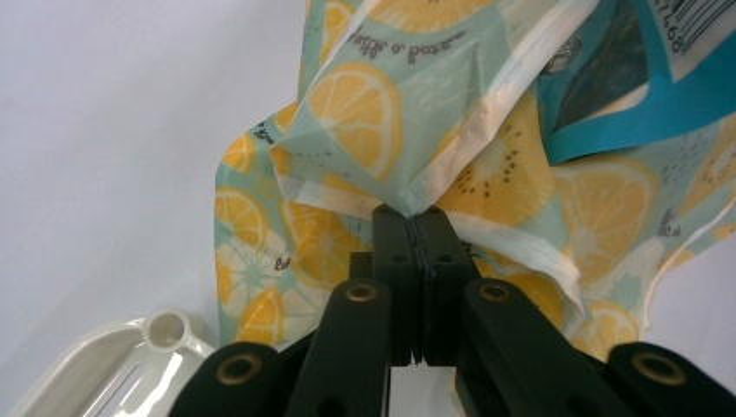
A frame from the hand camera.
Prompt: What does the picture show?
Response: A black gripper is at a thin, fruit-patterned bag or sheet on a white surface, with a blue package at the upper right and a glossy white plastic item at the lower left.

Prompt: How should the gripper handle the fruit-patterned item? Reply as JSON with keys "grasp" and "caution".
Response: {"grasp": "pinch a loose fold or edge between the jaws", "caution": "lift slowly, as the thin material may tear or slip and the blue package may shift"}

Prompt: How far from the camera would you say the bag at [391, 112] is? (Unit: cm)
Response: approximately 9.4 cm

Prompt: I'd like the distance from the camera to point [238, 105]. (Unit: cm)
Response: approximately 21.3 cm

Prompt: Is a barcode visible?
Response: Yes, at the top right.

